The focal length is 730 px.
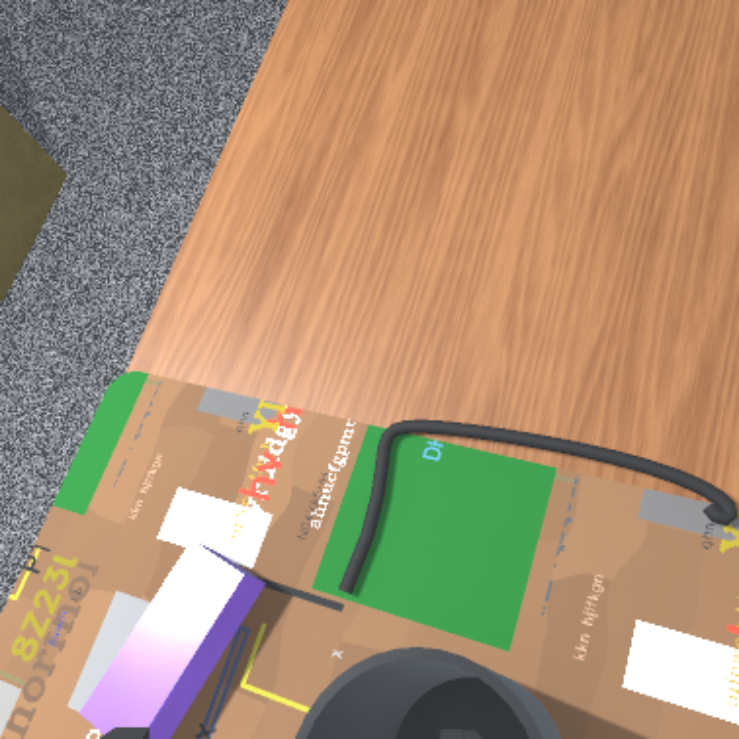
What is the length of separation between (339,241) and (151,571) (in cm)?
19.5

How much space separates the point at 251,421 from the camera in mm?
367

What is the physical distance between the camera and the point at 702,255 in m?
0.340

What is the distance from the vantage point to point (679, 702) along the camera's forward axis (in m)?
0.264

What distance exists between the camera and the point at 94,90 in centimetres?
200.9

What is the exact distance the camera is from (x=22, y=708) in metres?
0.334

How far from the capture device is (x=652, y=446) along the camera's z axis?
0.308 metres

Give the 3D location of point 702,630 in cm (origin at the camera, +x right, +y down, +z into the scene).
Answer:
(12.9, 10.1, 27.2)

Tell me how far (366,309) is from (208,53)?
5.917 feet

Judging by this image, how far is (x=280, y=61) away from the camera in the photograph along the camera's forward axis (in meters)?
0.474

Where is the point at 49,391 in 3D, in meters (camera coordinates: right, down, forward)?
(-0.695, 0.051, 1.613)

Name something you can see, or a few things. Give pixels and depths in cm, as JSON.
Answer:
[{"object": "block", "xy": [174, 646], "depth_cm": 30.2}]

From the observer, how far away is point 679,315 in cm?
33.0
